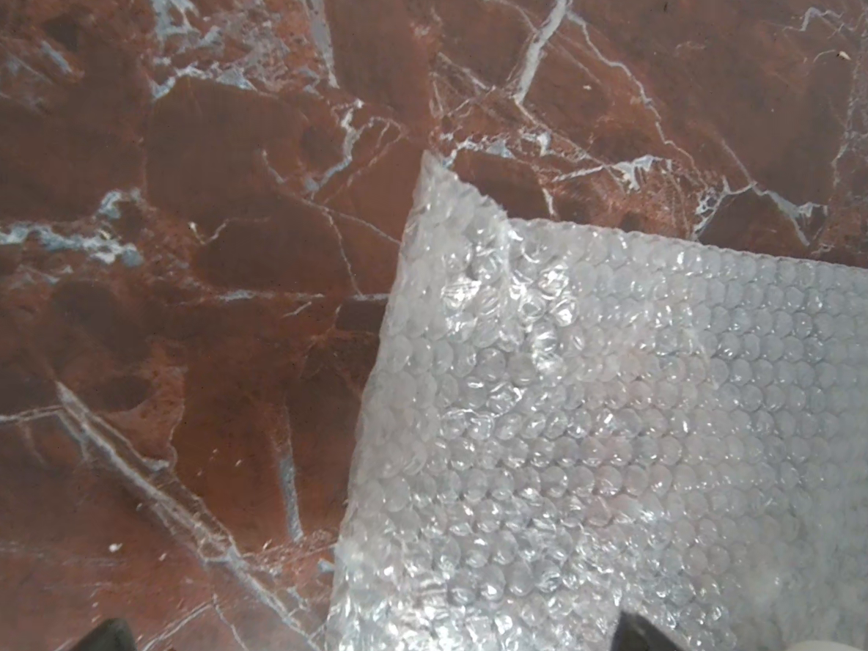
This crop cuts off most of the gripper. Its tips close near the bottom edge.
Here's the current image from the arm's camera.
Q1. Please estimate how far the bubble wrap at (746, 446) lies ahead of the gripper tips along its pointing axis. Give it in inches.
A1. 4.0

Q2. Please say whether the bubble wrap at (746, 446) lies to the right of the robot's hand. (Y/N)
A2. Y

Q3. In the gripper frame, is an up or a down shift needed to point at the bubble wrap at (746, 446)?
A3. down

